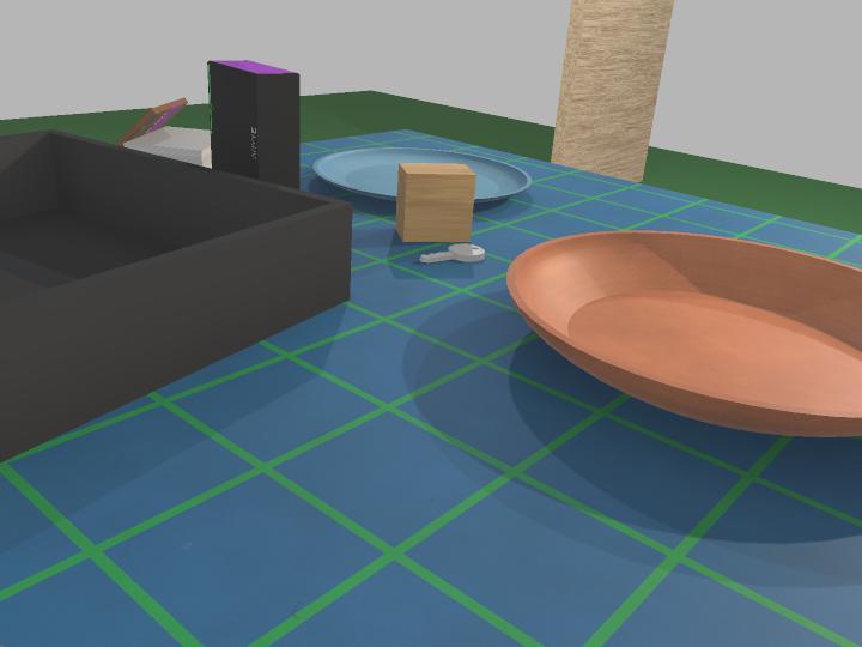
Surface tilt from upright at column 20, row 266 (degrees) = 90
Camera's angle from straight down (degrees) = 66
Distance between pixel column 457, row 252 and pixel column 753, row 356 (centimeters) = 17.0
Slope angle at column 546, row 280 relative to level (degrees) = 40
